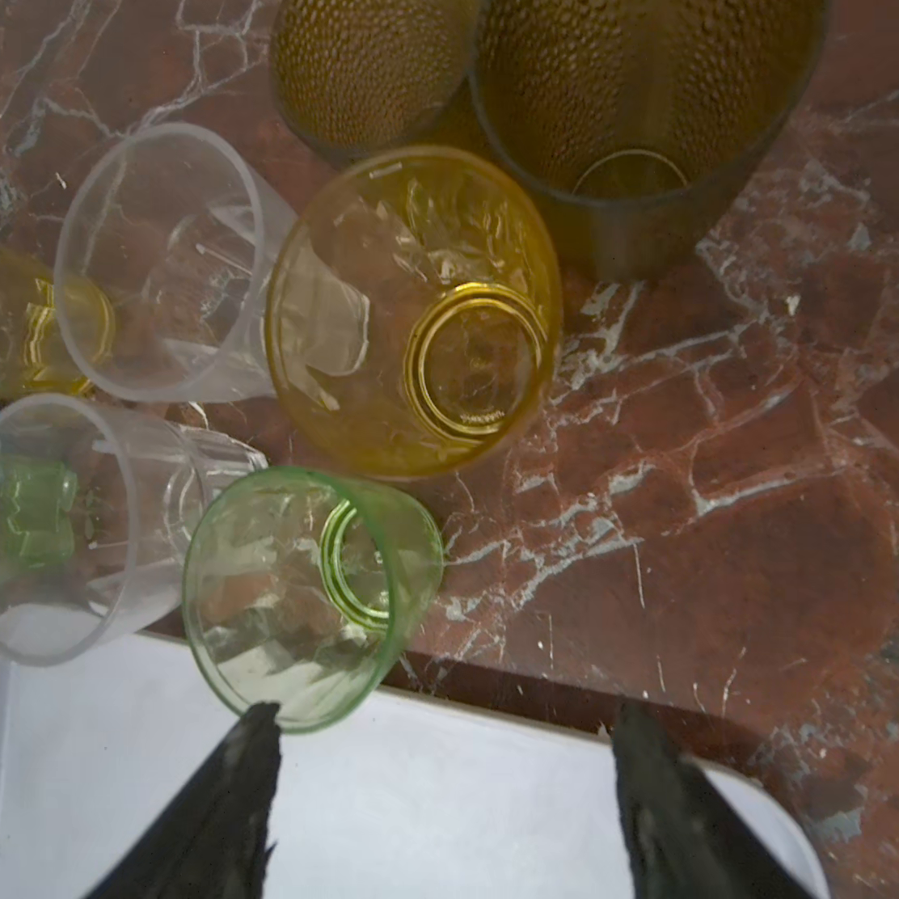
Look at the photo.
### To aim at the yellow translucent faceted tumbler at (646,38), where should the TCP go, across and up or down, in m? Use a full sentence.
For a straight-on approach to the yellow translucent faceted tumbler at (646,38), shift the end effector 0.063 m to the right and 0.111 m up.

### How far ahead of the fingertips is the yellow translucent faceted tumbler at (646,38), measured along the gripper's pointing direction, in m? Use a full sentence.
Along the gripper's pointing direction, the yellow translucent faceted tumbler at (646,38) lies ahead of the fingertips by 0.141 m.

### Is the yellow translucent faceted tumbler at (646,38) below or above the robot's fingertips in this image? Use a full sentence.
The yellow translucent faceted tumbler at (646,38) appears above the robot's fingertips in the image.

